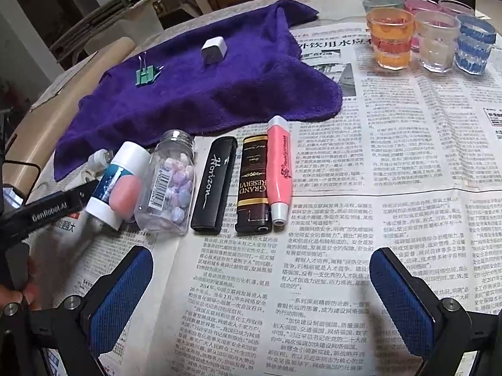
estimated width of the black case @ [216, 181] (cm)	2
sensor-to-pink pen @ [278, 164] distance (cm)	17
